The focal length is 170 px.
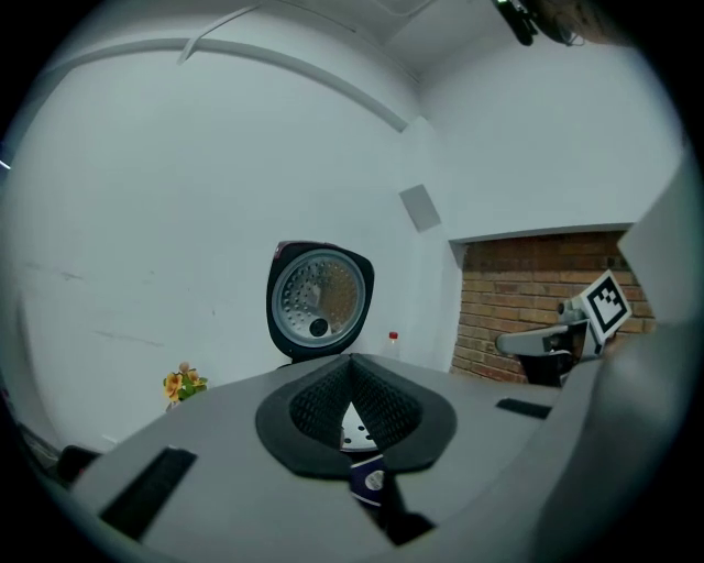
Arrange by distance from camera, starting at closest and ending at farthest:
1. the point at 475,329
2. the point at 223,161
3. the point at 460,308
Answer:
1. the point at 223,161
2. the point at 475,329
3. the point at 460,308

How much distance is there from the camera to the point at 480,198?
0.60m

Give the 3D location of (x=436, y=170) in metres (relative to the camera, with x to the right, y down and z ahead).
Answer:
(0.445, -0.542, 0.709)

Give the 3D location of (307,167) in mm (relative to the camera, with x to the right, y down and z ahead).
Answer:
(-150, -392, 525)

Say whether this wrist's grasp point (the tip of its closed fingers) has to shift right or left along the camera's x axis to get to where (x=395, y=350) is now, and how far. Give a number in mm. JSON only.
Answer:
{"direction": "right", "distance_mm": 157}

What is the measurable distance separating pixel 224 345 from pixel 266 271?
0.844 feet

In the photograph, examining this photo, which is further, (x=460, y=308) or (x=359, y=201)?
(x=460, y=308)

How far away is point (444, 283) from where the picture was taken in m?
0.72

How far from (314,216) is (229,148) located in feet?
1.20

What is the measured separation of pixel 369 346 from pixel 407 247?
0.51 m

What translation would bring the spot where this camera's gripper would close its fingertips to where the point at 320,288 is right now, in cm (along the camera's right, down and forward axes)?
(-7.3, -2.6, 25.9)

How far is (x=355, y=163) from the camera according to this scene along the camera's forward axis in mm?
638

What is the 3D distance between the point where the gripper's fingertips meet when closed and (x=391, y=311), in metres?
0.67

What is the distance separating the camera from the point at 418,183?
0.70m

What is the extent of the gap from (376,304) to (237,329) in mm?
528

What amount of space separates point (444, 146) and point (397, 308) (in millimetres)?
975

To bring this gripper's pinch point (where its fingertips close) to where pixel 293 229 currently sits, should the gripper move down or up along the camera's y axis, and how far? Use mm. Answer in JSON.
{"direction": "up", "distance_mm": 206}

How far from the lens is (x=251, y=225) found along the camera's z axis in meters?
0.44

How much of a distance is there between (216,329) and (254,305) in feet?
0.44

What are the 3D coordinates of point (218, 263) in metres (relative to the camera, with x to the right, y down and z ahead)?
(-0.366, -0.037, 0.393)

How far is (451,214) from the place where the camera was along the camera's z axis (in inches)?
28.54

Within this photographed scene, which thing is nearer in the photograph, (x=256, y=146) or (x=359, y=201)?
(x=256, y=146)

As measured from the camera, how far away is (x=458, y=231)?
2.287 feet

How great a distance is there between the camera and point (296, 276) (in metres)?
0.33

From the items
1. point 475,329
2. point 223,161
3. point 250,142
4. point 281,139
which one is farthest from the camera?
point 475,329

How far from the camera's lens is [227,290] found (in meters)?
0.41
